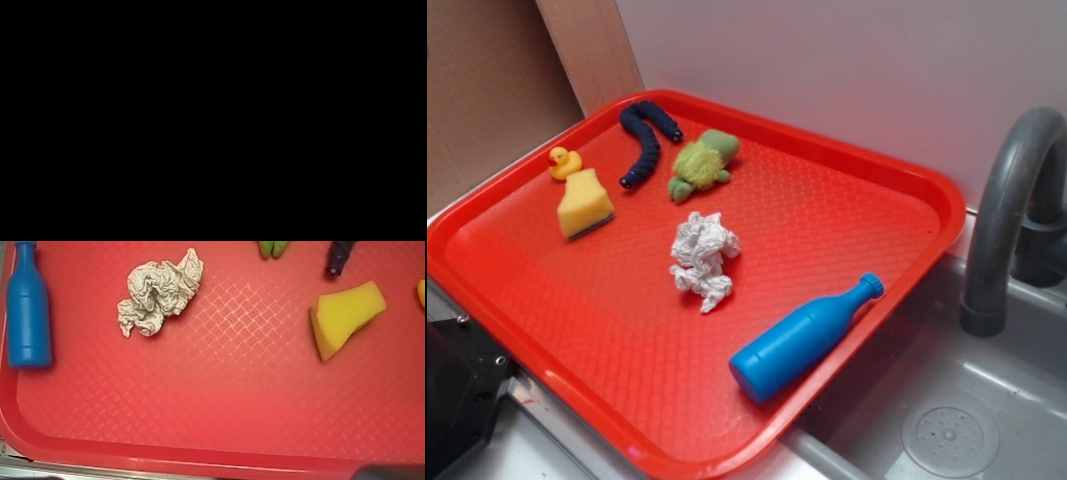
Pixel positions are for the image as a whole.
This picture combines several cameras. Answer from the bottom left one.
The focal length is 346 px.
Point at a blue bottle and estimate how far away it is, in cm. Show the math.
Position in the image: (28, 315)
Opposite edges: (7, 302), (48, 300)
Size in the image = sqrt((48 - 7)^2 + (302 - 300)^2) = 41 px
Physical size ≈ 3.2 cm
Depth = focal length * physical size / size in the image = 346 * 3.2 / 41 = 27.0 cm
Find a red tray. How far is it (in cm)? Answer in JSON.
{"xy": [231, 411], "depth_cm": 28.6}
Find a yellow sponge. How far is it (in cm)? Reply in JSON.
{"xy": [344, 317], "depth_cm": 26.2}
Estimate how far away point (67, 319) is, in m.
0.298
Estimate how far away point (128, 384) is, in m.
0.291
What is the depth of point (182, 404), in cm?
28.8
